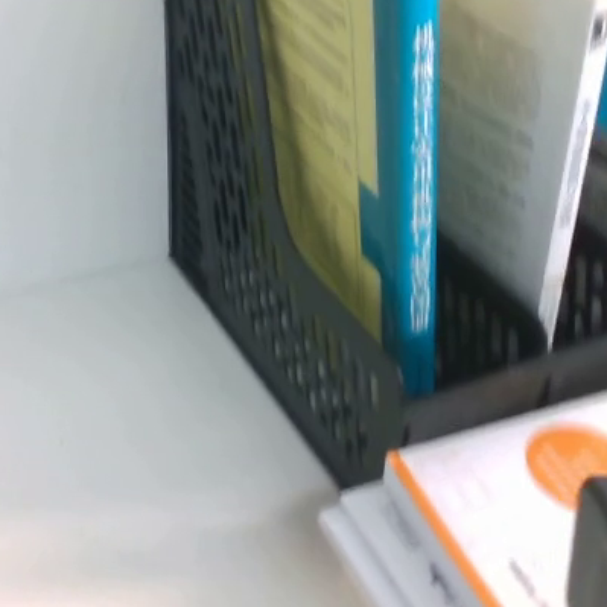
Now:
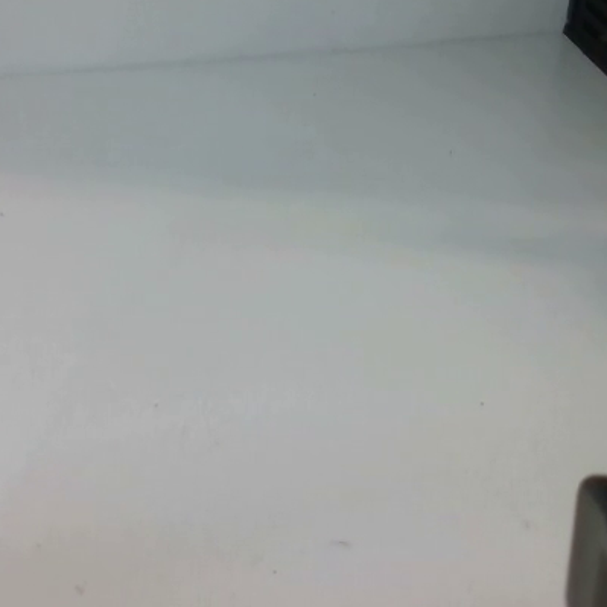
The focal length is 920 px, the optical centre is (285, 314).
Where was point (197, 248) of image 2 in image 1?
out of view
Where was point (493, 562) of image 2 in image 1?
out of view
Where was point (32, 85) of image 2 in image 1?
out of view
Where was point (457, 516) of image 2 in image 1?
out of view
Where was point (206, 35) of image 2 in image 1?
out of view
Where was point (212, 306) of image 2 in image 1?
out of view
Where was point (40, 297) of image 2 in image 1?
out of view
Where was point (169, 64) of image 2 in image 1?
out of view
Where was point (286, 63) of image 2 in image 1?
out of view
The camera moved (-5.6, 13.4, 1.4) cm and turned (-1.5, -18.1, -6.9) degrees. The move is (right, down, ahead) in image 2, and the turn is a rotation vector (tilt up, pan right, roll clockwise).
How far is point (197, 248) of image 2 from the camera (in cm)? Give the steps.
Match in image 1: out of view, so can't triangulate
Depth ~ 41.4 cm
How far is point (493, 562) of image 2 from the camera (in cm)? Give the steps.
Match in image 1: out of view, so can't triangulate
Depth ~ 28.9 cm
